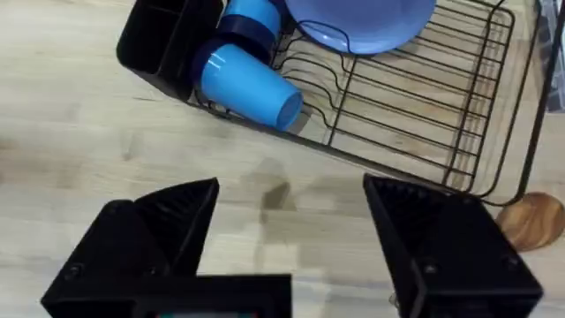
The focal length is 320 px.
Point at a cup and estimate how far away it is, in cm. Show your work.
Pixel: (236, 80)
Endpoints: (196, 55), (296, 118)
Span in the image = √((296 − 196)² + (118 − 55)²) = 118 px
Physical span ≈ 13.6 cm
Depth = focal length × physical span ÷ span in the image = 320 × 13.6 ÷ 118 = 36.9 cm
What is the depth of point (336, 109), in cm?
45.7
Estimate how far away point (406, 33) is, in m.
0.398
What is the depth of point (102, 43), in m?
0.481
